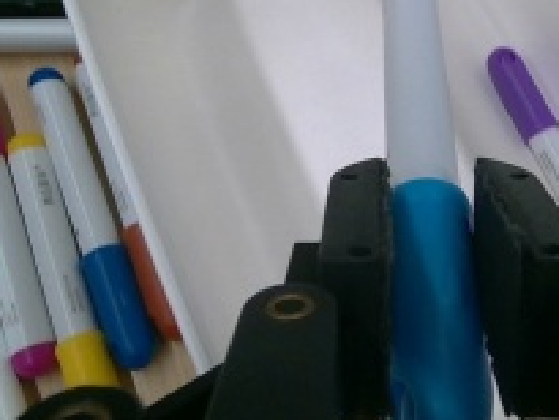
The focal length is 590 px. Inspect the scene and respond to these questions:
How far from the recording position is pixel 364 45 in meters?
0.279

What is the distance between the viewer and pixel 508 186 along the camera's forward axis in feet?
0.280

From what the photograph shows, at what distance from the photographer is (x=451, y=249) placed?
0.300 feet

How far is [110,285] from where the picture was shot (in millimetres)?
237

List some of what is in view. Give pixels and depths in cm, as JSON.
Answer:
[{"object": "blue marker", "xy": [424, 235], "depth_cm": 9.3}]

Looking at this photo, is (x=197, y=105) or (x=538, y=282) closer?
(x=538, y=282)

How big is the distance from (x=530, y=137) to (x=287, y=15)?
12.9cm

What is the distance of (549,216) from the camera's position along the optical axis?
7.6cm

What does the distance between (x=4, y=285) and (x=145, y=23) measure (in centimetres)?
11.5

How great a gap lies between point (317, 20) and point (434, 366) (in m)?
0.231

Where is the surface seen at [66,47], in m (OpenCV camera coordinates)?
(-0.095, -0.074, 0.283)

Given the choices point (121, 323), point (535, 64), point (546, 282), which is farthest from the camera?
point (535, 64)

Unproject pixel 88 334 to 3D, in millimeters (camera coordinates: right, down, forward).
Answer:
(-67, 44, 233)

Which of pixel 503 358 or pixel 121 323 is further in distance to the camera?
pixel 121 323

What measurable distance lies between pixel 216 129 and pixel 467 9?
0.137 meters

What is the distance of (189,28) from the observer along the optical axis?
0.278 metres

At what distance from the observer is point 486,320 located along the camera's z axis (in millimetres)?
85

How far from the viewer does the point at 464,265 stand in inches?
3.57
